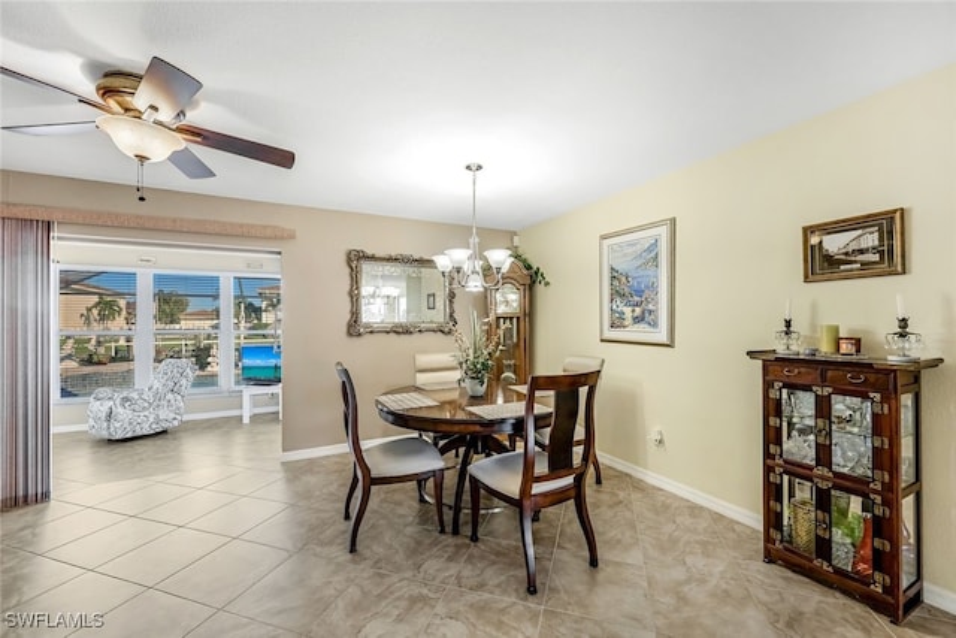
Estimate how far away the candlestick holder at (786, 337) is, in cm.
229.5
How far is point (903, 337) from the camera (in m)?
1.85
